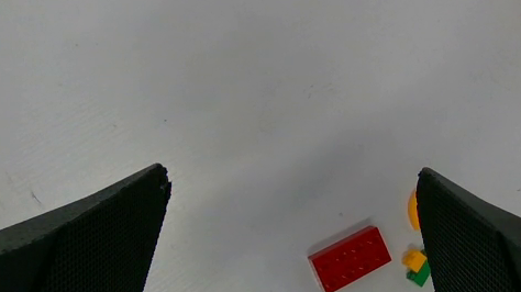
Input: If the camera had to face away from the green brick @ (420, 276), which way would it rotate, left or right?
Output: Left.
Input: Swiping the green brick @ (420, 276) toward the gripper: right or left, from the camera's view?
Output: Left.
